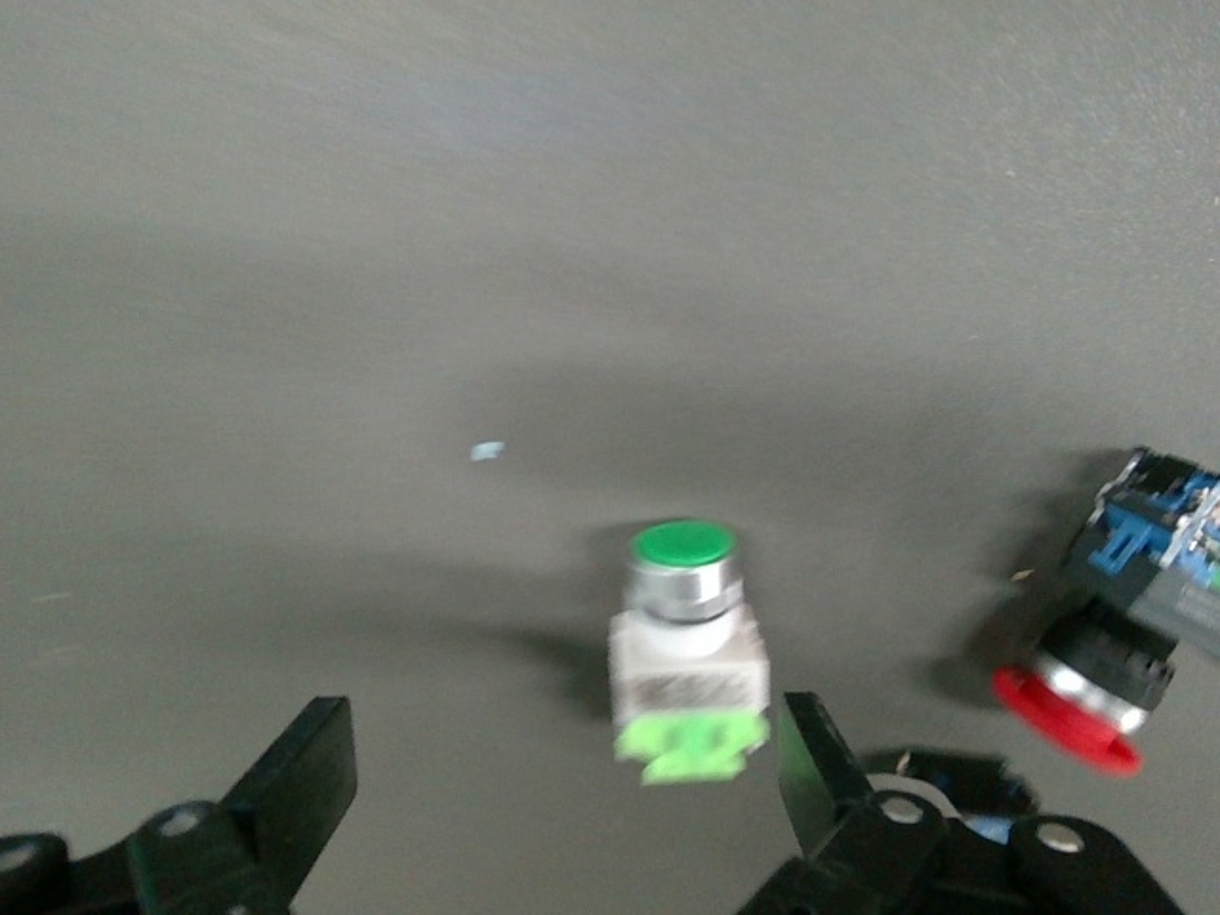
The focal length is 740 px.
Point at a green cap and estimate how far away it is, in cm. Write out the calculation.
Position in the image: (683, 544)
Opposite edges: (633, 544), (734, 544)
Size in the image = 734 - 633 = 101 px
Actual size: about 2.5 cm
Distance from the camera = focal length * actual size / size in the image = 740 * 2.5 / 101 = 18.3 cm
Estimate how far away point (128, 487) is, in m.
0.194
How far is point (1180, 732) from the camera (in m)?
0.221
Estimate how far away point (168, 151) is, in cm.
16.8
